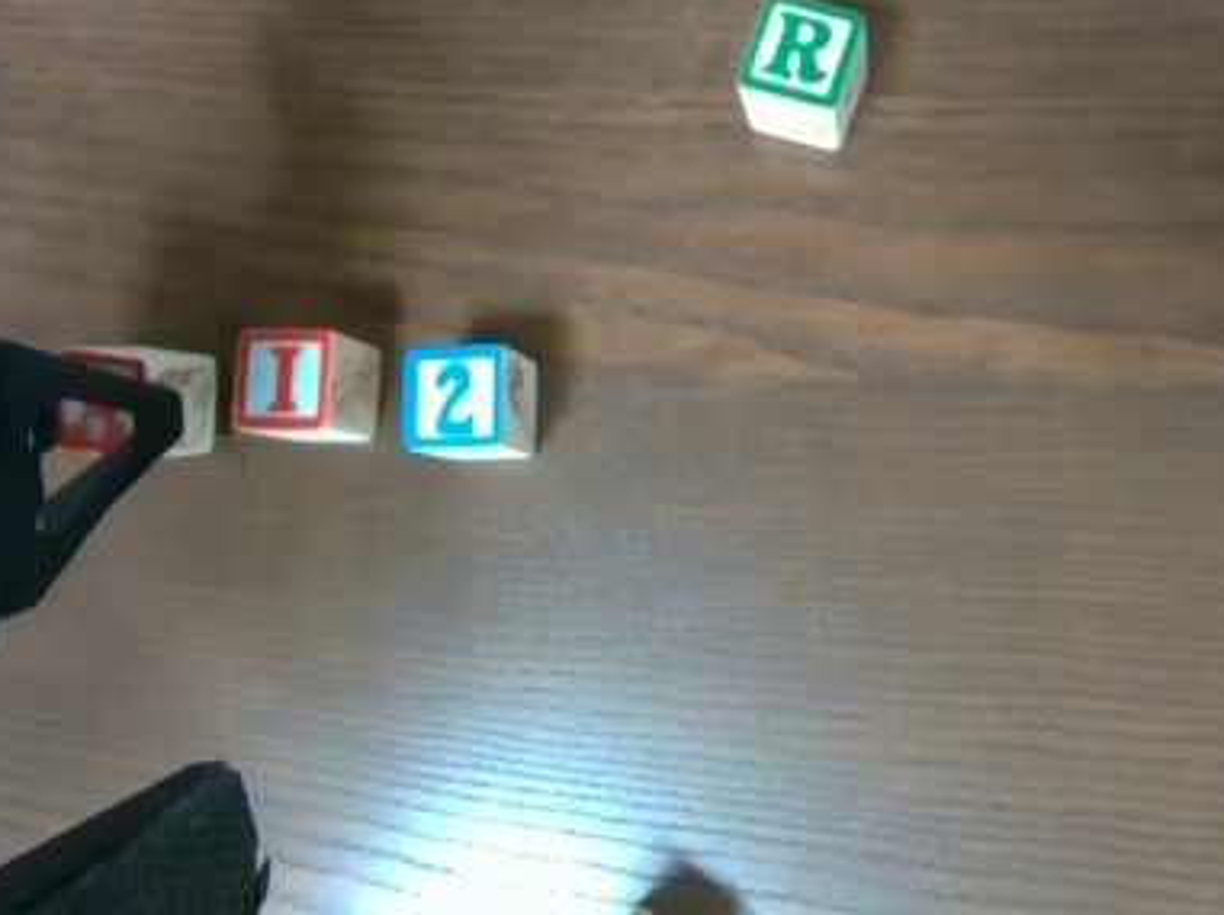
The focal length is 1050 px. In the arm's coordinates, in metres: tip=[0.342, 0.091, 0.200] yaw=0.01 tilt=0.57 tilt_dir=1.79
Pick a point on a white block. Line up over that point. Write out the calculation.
White block: at (310, 370)
Spot straight below the gripper: (847, 673)
Error right in the image ≈ -0.152 m
Error up in the image ≈ 0.087 m
Image right, in the arm's axes = (cos(yaw), sin(yaw)) = (cos(0.01), sin(0.01)) = (1.000, 0.010)
Image up, in the arm's axes = (-sin(yaw), cos(yaw)) = (-0.010, 1.000)
Move = error right × image right + error up × image up = -0.152 × (1.000, 0.010) + 0.087 × (-0.010, 1.000) = (-0.153, 0.085) m
Target = tip + move = (0.342, 0.091) + (-0.153, 0.085) = (0.189, 0.176) m
Distance to move = √((-0.153)² + 0.085²) = 0.175 m
Lined up to begin with (within 0.02 m)? 0.175 ≥ 0.02, so no
